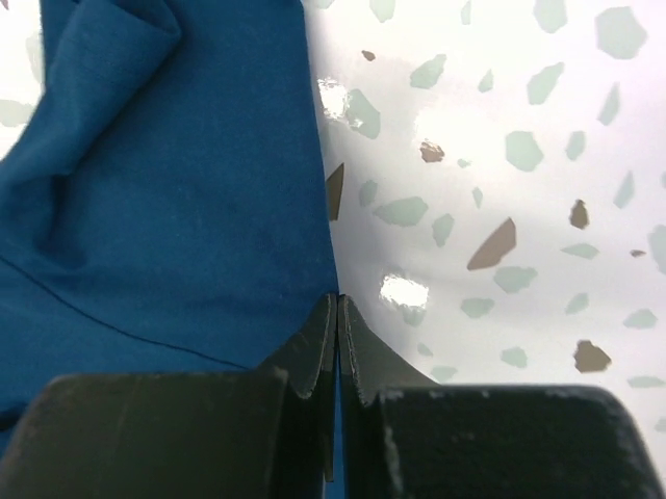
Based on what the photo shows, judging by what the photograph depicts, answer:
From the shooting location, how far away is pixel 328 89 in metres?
0.161

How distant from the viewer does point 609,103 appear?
15.4 cm

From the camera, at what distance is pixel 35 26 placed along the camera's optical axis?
0.161 m

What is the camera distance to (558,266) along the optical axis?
177mm

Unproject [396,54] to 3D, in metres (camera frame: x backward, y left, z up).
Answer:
(-0.155, -0.021, 0.077)

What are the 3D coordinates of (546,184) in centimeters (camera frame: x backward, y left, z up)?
(-16.6, -8.4, 2.9)

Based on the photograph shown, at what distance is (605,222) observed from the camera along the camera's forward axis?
16.9 centimetres

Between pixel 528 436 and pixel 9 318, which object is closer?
pixel 528 436

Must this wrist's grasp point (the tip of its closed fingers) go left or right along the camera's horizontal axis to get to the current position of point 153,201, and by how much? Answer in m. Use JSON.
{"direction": "left", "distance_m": 0.080}

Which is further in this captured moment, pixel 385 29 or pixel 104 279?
pixel 104 279

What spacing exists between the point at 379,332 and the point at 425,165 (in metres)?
0.080

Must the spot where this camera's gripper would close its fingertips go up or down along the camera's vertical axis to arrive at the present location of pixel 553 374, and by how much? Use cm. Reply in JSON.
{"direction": "down", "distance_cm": 3.9}

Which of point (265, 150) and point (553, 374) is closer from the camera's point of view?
point (265, 150)

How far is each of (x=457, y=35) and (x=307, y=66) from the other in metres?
0.057

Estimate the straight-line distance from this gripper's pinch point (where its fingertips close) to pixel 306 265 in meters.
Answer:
0.037

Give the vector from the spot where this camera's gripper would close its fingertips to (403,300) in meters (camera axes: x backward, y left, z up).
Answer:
(-0.040, -0.030, -0.003)

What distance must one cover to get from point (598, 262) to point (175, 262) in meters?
0.187

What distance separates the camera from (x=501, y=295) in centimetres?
18.4

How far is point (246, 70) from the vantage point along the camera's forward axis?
0.156 meters

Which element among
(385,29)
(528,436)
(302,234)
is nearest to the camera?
(528,436)

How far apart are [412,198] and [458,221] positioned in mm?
22

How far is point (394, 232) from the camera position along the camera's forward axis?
17.8 centimetres

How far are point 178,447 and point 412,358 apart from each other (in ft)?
0.586

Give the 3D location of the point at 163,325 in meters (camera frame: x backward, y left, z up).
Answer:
(-0.196, 0.086, -0.034)

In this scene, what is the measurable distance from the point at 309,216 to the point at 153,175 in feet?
0.225

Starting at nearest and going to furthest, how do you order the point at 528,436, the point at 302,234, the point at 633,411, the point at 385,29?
1. the point at 528,436
2. the point at 385,29
3. the point at 302,234
4. the point at 633,411

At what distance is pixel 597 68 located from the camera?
150mm
